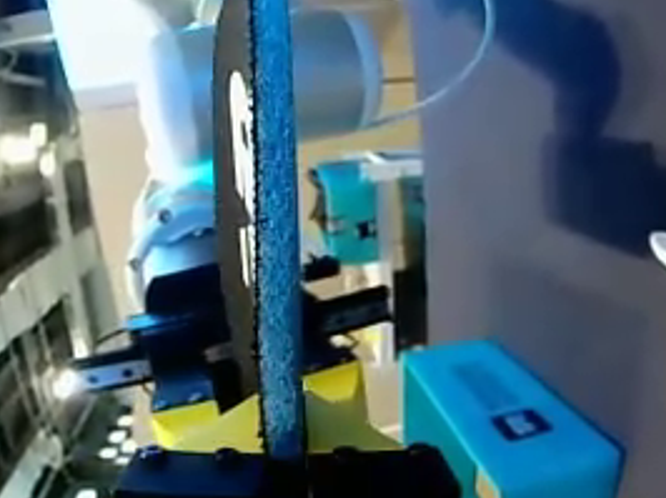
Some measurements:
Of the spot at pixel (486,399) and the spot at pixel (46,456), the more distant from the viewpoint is the spot at pixel (46,456).
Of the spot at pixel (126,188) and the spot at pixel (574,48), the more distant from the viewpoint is the spot at pixel (126,188).
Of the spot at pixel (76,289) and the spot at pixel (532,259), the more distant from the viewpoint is the spot at pixel (76,289).
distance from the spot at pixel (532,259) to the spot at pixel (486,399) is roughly 0.2 m
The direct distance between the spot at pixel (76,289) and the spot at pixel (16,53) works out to 3.0 m.
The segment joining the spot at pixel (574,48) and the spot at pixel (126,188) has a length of 2.2 m.
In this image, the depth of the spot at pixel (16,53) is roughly 5.0 m.
